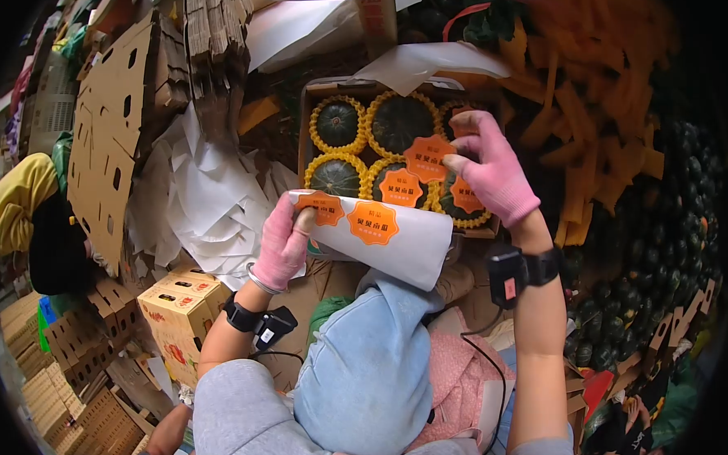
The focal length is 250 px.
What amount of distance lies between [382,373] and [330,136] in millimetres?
325

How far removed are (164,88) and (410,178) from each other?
56.3 cm

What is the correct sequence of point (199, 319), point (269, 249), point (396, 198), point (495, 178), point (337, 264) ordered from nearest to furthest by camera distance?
point (495, 178), point (269, 249), point (396, 198), point (199, 319), point (337, 264)

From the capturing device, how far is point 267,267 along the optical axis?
0.954ft

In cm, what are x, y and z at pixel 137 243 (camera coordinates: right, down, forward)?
(-78.9, 5.4, 60.5)

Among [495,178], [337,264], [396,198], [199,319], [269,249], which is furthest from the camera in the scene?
[337,264]

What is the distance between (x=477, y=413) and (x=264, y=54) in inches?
27.83

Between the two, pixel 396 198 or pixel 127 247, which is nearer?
pixel 396 198

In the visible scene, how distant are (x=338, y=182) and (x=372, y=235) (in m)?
0.106

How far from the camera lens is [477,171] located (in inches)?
9.19

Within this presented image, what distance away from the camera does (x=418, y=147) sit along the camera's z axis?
271 mm

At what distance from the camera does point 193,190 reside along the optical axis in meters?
0.518

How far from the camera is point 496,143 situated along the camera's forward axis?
0.221 meters

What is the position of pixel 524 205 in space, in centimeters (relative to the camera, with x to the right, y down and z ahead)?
(15.9, -2.2, 21.1)

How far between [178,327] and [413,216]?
1.733ft

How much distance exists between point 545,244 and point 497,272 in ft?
0.215

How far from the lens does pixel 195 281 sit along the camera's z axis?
20.78 inches

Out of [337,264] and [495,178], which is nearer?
[495,178]

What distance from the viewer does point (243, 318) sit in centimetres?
29.3

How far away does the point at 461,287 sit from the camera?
1.649ft

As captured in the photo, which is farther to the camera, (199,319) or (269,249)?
(199,319)

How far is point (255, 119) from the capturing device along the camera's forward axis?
0.489 metres

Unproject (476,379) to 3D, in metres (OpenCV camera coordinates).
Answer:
(0.233, 0.306, 0.405)
